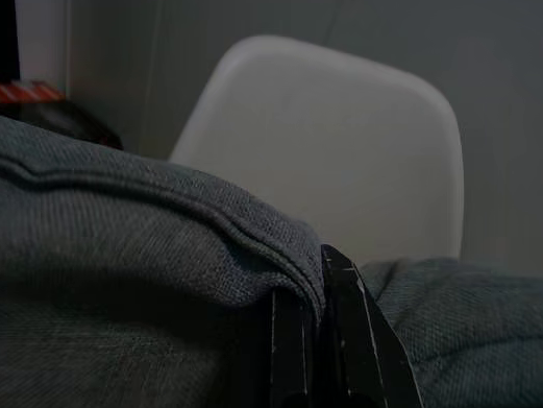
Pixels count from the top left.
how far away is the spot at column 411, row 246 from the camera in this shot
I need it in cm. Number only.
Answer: 44.8
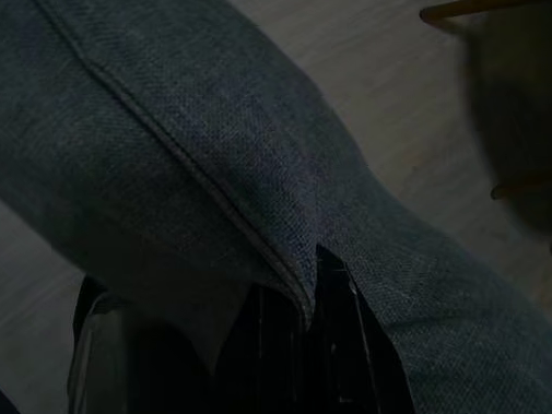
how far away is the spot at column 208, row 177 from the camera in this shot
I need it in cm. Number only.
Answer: 7.9
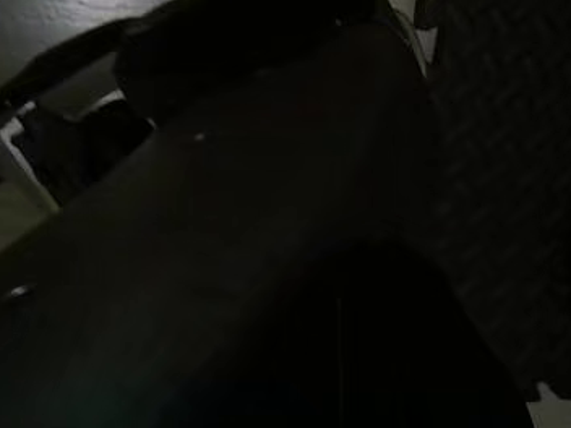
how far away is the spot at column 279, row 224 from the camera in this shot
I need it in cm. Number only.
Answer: 10.5
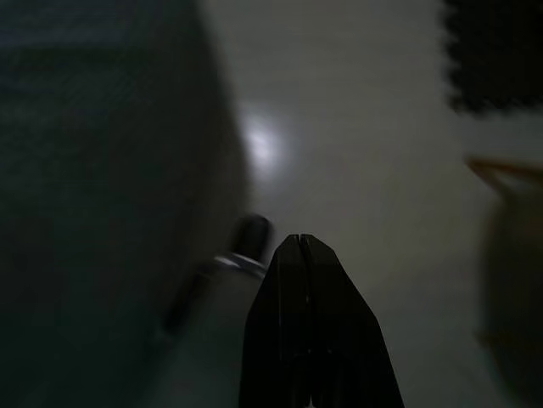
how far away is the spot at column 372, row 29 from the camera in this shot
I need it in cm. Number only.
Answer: 78.5
